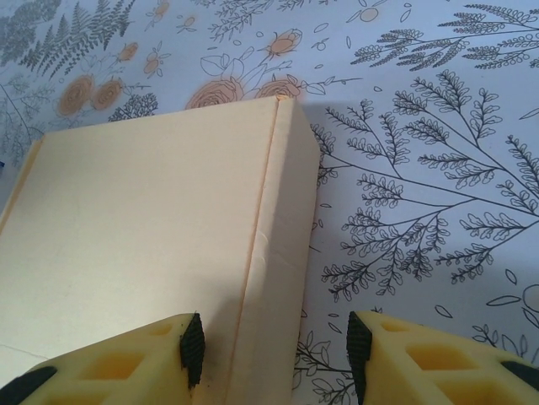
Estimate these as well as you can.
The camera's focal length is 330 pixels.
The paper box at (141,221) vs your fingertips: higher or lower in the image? higher
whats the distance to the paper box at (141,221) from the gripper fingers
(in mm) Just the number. 65
